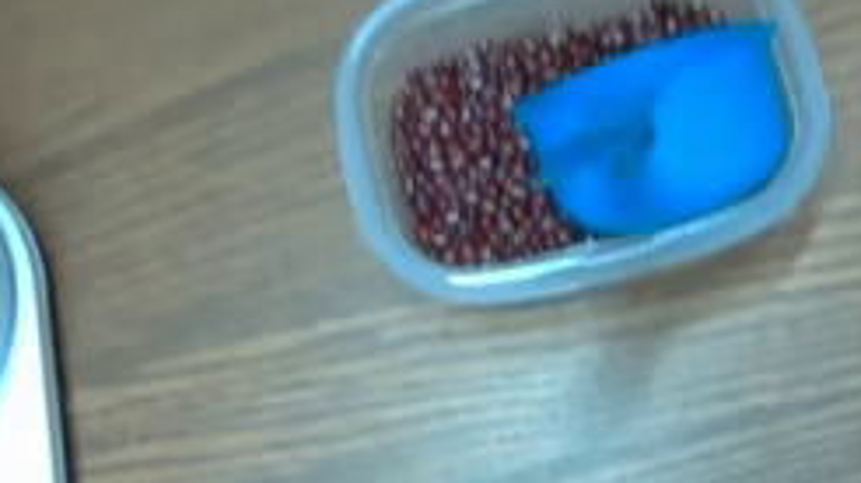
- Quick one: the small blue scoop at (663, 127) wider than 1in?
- Yes.
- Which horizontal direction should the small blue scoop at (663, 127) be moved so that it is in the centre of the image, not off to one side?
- Left.
